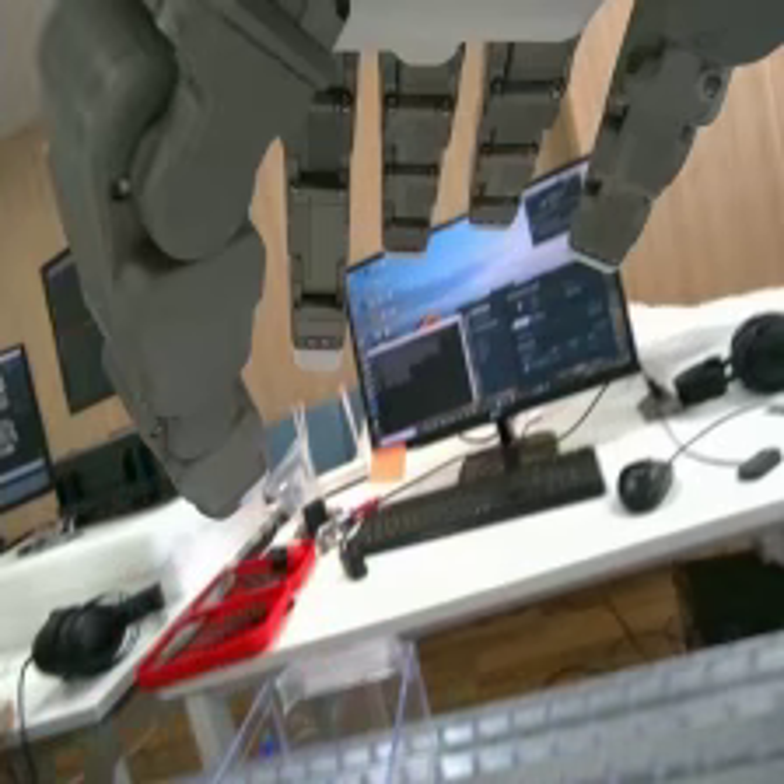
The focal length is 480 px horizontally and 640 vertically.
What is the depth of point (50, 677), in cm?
81.0
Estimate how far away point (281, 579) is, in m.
0.822
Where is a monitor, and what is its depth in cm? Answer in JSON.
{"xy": [488, 323], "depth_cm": 93.5}
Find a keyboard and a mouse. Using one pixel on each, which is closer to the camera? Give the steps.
Keyboard: at (572, 477), depth ≈ 77.2 cm
Mouse: at (642, 484), depth ≈ 63.0 cm
Comparison: 63.0 < 77.2
Closer: mouse
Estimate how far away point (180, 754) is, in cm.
184.3
